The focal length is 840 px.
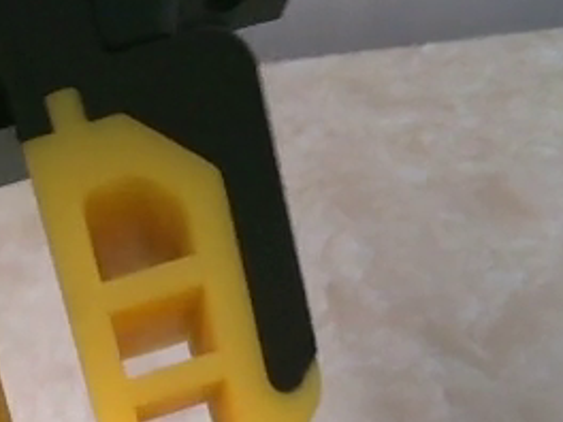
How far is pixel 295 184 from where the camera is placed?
57.3cm

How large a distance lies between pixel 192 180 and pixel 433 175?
0.507 metres

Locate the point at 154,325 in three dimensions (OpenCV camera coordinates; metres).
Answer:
(-0.015, 0.013, 0.098)

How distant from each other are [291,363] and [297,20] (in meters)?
0.699

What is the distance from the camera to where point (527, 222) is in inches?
21.45

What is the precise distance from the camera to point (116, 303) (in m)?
0.089

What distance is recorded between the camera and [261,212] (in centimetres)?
9.2

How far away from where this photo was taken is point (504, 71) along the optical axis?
0.704 metres

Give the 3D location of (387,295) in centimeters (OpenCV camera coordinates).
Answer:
(5.8, 4.8, 48.5)

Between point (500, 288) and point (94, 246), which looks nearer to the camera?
point (94, 246)

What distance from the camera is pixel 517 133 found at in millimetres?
630

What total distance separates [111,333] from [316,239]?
436mm

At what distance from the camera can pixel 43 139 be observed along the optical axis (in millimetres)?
87

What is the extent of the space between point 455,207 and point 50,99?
487 millimetres

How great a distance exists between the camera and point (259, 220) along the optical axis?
0.092 meters

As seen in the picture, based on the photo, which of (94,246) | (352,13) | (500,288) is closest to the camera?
(94,246)

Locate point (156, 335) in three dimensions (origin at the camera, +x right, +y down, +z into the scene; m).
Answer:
(-0.015, 0.015, 0.103)

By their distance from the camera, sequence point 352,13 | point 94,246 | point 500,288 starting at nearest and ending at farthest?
point 94,246 → point 500,288 → point 352,13

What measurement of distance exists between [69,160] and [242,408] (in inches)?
1.32

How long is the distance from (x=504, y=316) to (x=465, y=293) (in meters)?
0.026

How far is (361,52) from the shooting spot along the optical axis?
0.732 metres
